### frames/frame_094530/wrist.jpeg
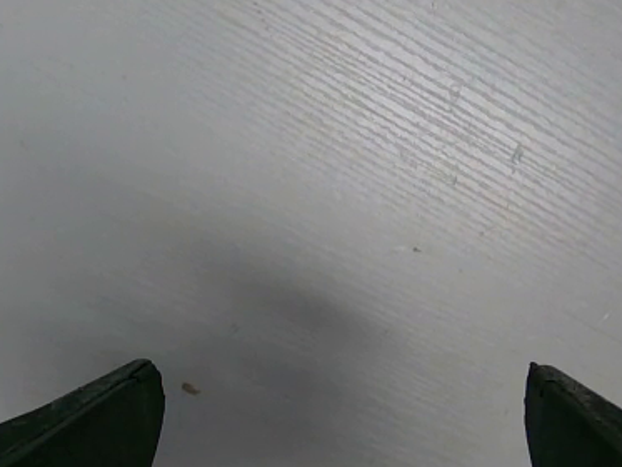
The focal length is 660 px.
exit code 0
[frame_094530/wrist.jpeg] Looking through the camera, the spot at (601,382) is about 25.1 cm away.
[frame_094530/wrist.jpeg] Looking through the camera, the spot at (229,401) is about 25.1 cm away.
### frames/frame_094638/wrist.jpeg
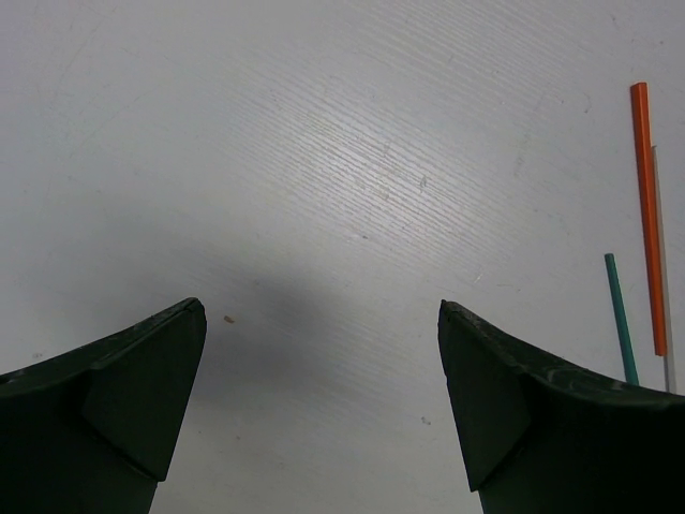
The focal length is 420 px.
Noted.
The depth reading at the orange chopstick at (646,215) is 28.6 cm.
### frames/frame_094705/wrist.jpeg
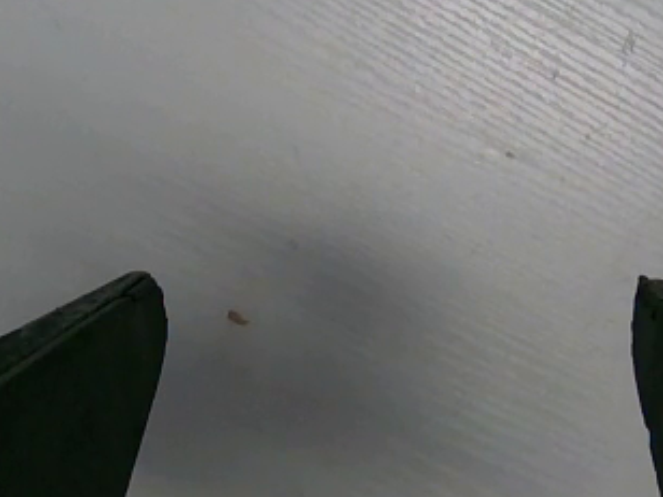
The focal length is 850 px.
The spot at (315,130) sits 26.6 cm from the camera.
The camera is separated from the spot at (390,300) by 27.2 cm.
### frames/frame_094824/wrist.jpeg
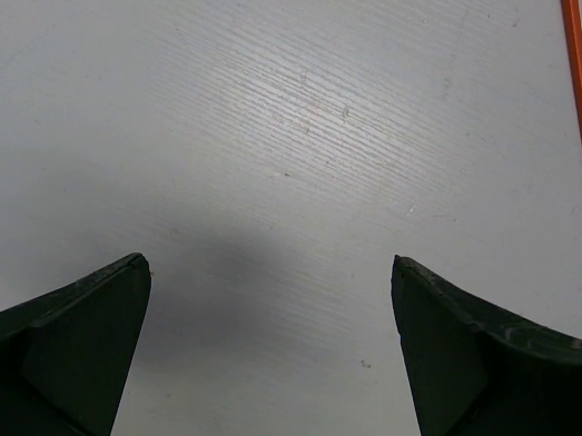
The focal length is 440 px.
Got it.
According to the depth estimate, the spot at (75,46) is 24.1 cm from the camera.
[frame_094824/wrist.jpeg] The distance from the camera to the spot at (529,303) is 29.0 cm.
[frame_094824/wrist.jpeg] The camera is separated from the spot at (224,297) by 26.7 cm.
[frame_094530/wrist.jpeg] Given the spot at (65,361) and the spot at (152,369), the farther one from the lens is the spot at (65,361).
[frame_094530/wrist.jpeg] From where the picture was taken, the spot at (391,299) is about 24.8 cm away.
